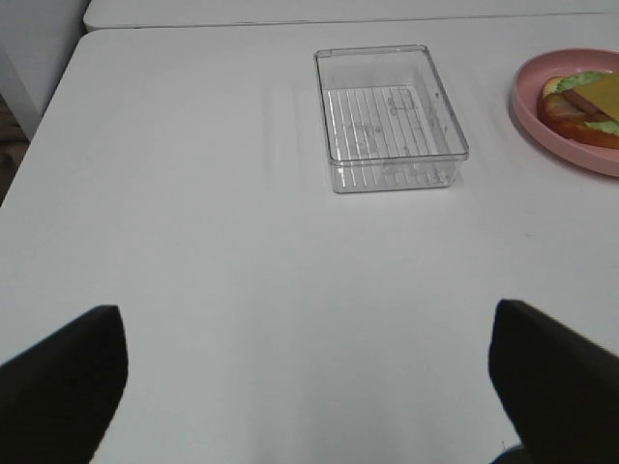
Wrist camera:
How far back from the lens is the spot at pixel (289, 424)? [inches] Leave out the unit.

13.3

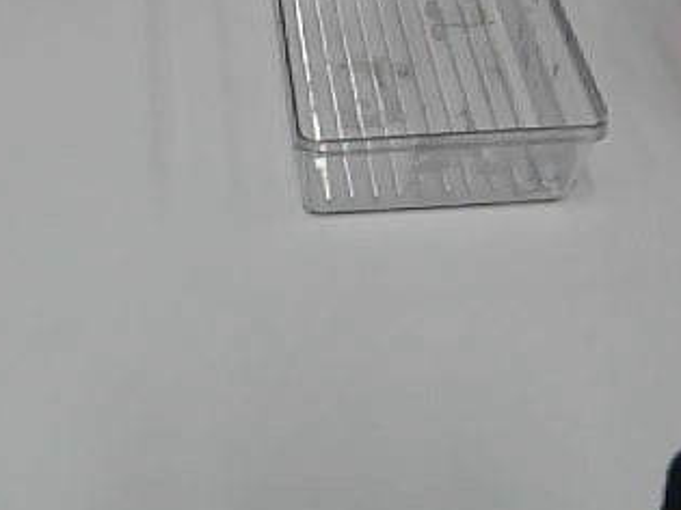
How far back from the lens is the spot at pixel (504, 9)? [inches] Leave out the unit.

22.9

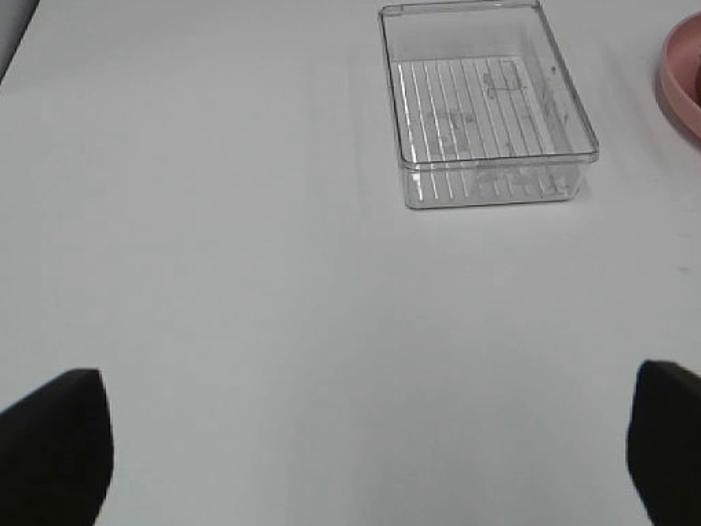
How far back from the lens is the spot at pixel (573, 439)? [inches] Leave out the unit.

14.6

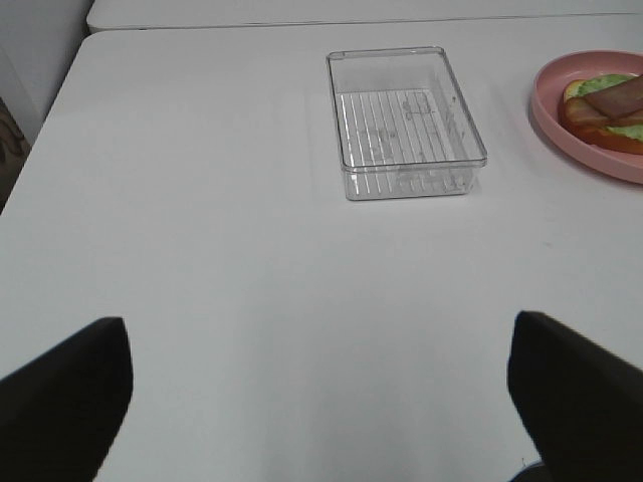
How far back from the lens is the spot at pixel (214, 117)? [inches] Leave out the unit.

22.2

